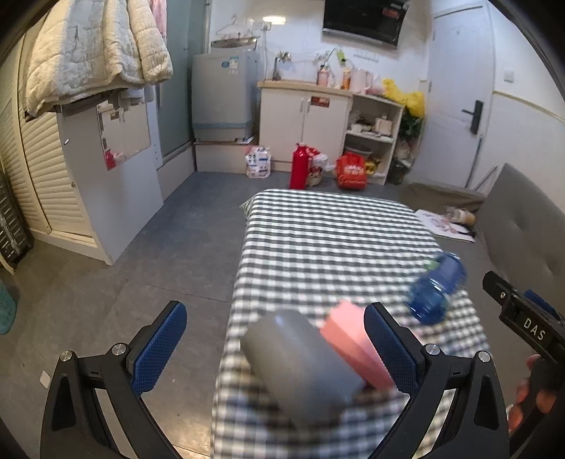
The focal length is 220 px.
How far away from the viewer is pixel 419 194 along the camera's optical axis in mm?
860

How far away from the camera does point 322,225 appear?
1.289 ft

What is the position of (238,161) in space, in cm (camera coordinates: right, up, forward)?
(-30.6, 67.9, 173.6)

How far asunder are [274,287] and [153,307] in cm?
74.6

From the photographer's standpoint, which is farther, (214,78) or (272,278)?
(214,78)

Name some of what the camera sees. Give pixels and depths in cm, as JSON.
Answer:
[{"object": "grey cup", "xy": [304, 364], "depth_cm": 14.4}, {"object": "pink box", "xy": [357, 343], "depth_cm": 17.5}, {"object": "green-and-white checked cloth", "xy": [328, 240], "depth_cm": 36.0}, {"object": "red bottle", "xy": [298, 170], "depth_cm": 147.9}]

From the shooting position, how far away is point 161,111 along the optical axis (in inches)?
45.14

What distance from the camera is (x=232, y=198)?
1475mm

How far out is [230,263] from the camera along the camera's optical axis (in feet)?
3.32

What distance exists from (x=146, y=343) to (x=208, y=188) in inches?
64.85

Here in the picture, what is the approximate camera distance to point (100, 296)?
0.76m

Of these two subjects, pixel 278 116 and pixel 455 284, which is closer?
pixel 455 284

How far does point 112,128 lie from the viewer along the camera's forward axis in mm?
733

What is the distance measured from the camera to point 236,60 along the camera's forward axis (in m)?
1.18

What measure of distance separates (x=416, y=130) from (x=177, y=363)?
7.761ft

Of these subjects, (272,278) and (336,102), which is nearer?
(272,278)

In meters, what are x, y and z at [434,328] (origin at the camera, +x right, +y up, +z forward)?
(0.224, -0.123, 0.226)

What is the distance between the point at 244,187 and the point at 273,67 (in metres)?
1.21
